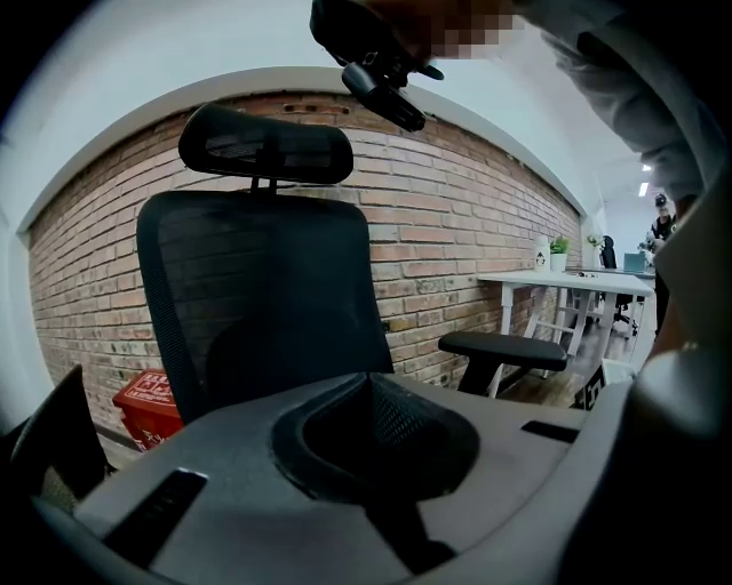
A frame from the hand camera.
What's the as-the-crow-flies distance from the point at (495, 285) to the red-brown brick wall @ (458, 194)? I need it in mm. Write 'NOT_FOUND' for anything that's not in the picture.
Approx. 490 mm.
